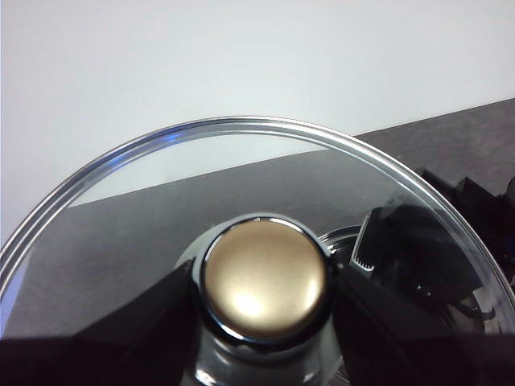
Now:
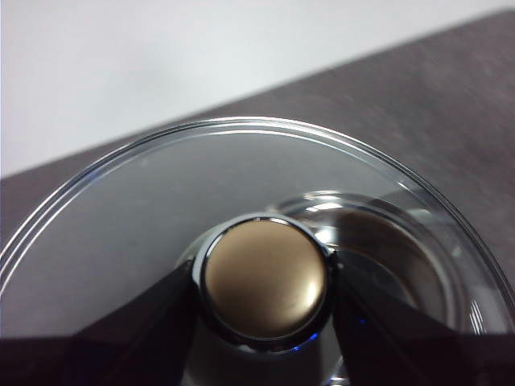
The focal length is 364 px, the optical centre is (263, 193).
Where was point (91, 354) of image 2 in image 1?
on the gripper
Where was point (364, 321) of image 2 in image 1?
on the gripper
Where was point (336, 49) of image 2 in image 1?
[390, 114]
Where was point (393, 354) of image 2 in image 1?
on the gripper
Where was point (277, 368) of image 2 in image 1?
moved
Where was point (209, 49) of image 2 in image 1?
[280, 105]
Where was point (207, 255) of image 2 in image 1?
moved
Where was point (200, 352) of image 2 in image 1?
moved
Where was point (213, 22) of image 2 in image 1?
[287, 84]
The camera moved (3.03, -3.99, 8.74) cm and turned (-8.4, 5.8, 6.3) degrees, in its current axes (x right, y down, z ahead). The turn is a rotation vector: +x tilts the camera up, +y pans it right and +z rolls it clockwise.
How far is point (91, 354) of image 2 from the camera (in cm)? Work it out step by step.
Match in image 1: it moves with the camera, so can't triangulate
Estimated depth ≈ 6.5 cm
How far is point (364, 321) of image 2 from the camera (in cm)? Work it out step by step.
Match in image 1: it moves with the camera, so can't triangulate
Estimated depth ≈ 9.7 cm
